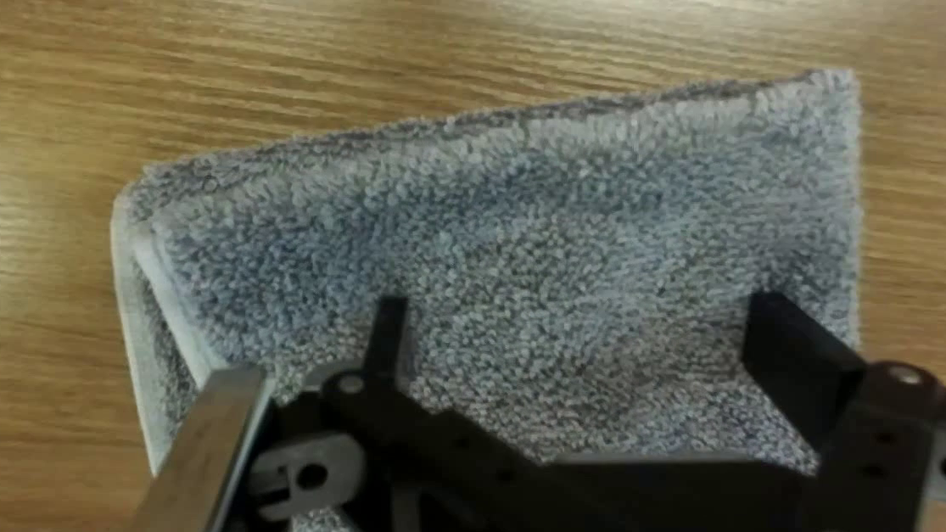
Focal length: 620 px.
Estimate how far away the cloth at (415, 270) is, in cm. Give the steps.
Physical size ≈ 19.2 cm
Edges: (115, 270), (857, 270)
Size in the image = 857 - 115 = 742 px
Depth = focal length × physical size / size in the image = 620 × 19.2 / 742 = 16.0 cm
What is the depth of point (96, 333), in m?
0.186
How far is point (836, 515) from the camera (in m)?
0.073
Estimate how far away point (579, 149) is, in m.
0.152
